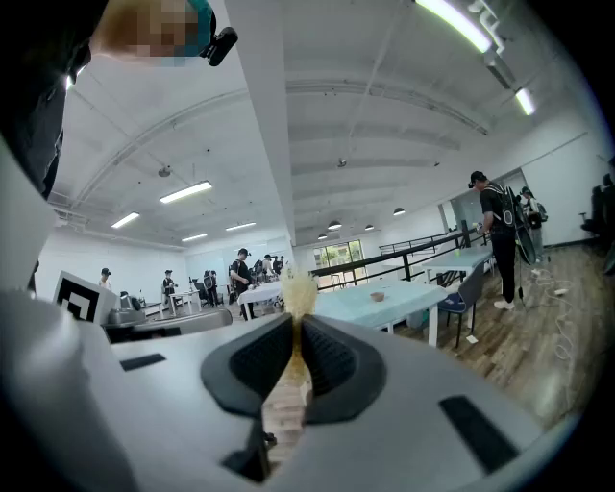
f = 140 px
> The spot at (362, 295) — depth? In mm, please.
1183 mm
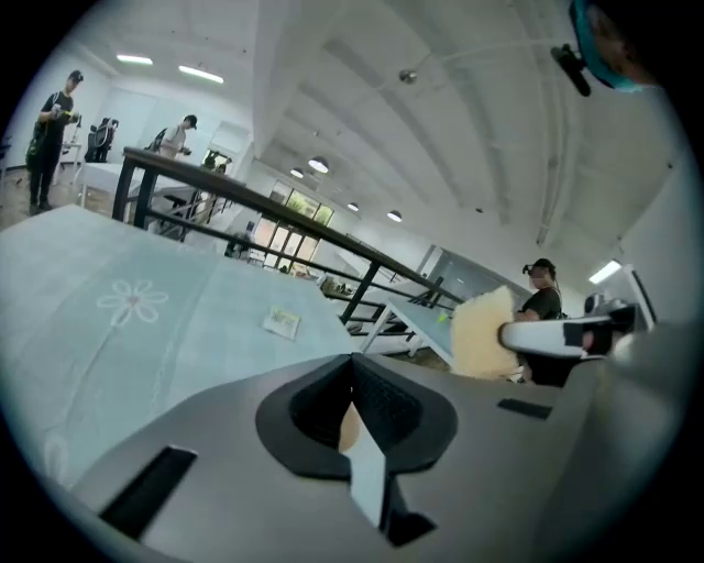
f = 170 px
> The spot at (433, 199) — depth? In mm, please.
4970 mm
